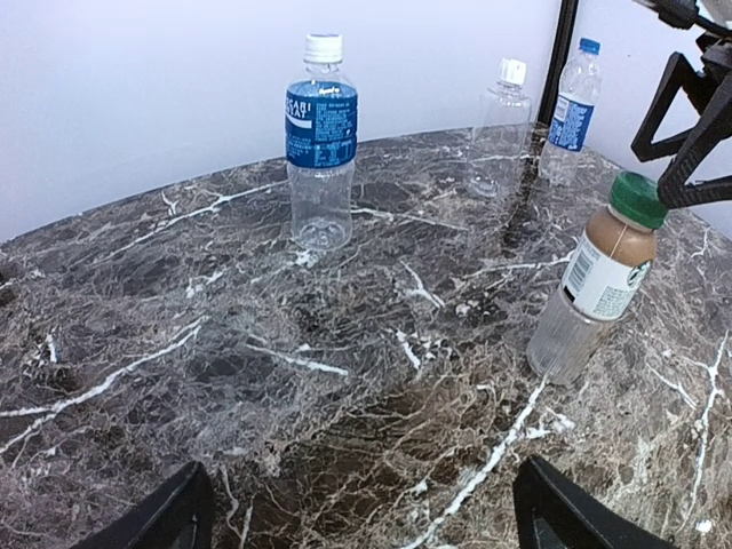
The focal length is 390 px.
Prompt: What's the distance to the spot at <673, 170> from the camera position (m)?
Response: 0.147 m.

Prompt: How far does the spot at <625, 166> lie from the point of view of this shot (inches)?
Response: 28.7 in.

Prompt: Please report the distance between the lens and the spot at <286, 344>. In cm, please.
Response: 30.5 cm.

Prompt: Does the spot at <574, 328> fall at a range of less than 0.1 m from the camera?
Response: No.

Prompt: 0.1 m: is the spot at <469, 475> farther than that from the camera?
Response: Yes.

